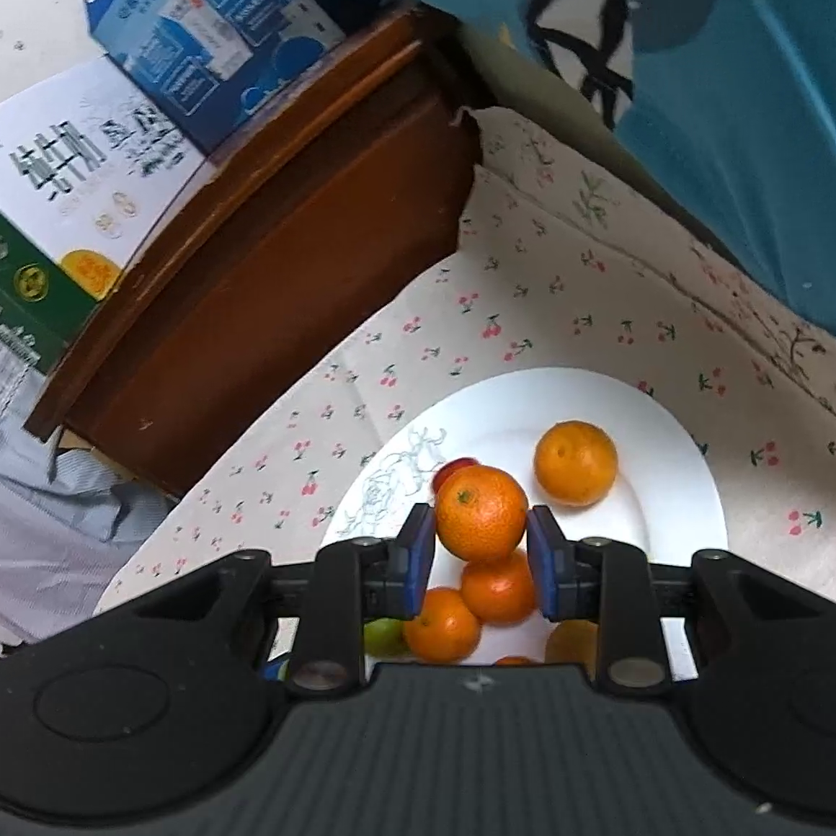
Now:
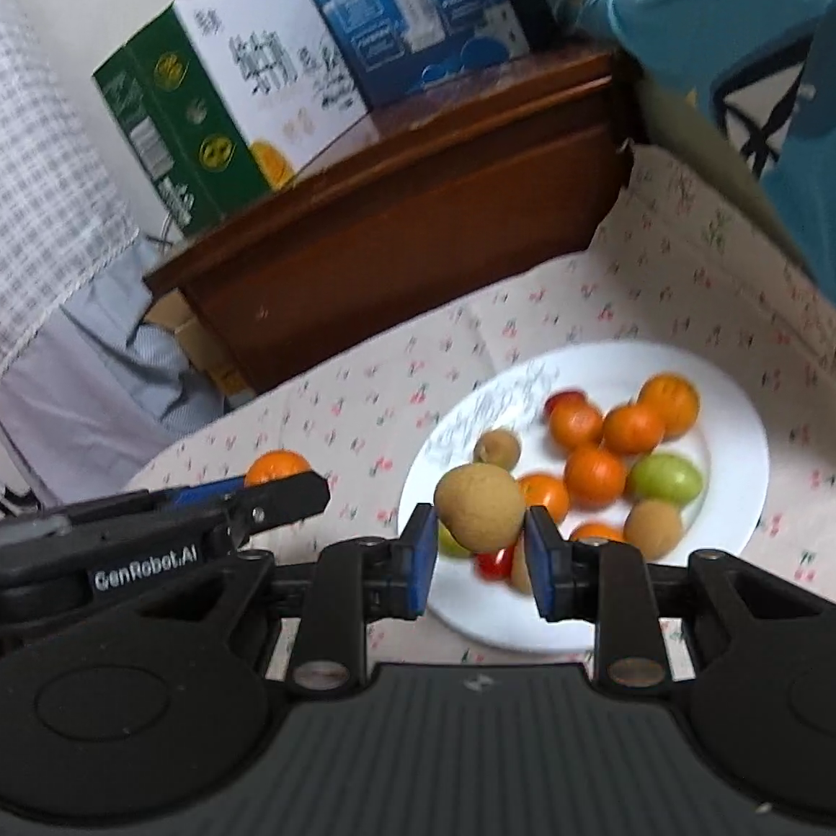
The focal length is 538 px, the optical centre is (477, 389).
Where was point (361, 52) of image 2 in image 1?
[176, 99]
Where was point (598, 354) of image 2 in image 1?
[489, 395]
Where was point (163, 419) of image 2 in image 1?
[111, 539]
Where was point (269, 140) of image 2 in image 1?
[82, 247]
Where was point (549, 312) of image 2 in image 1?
[428, 343]
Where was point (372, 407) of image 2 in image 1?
[268, 508]
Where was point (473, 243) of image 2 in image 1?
[328, 282]
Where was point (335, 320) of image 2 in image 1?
[219, 408]
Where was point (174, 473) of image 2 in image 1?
hidden
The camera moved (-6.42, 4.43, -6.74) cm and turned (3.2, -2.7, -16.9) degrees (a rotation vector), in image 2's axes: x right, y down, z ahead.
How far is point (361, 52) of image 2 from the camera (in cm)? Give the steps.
In image 1: (176, 99)
Lens distortion: too large to triangulate
Estimated depth ≈ 56.7 cm
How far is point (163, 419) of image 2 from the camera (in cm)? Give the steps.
In image 1: (111, 539)
Lens distortion: too large to triangulate
Estimated depth ≈ 66.0 cm
